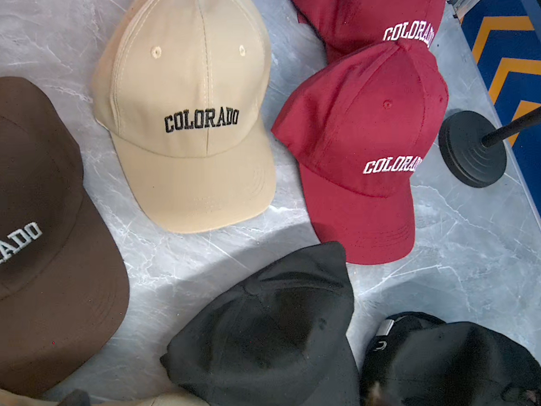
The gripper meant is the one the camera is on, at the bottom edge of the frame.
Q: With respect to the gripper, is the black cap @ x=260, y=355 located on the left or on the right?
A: right
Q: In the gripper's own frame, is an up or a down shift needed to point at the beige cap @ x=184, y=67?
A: up
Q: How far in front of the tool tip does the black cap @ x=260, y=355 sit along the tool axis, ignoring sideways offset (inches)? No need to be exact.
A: 4
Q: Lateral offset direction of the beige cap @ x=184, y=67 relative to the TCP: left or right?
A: left
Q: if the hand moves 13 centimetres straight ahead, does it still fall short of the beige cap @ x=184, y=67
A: Yes
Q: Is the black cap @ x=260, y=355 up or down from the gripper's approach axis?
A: down
